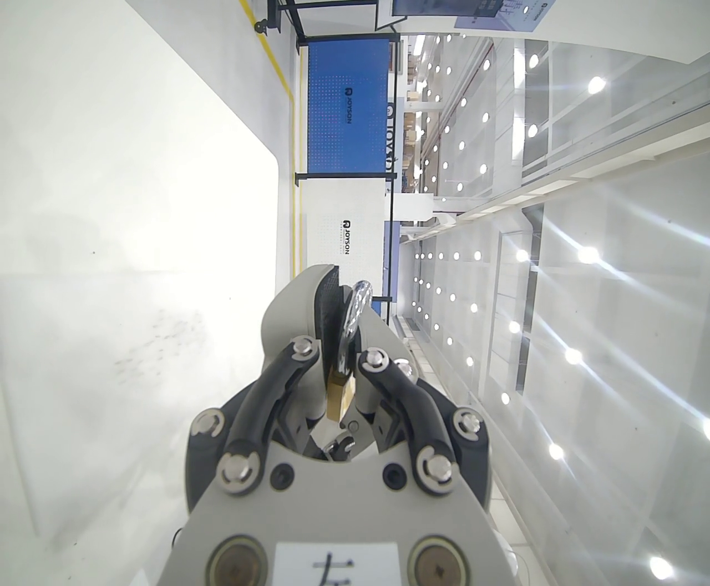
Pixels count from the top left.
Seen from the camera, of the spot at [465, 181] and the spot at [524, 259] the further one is the spot at [465, 181].
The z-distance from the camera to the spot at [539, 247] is 22.2 ft.
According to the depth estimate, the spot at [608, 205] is 17.4 ft from the camera.
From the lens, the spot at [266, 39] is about 6.6 ft away.
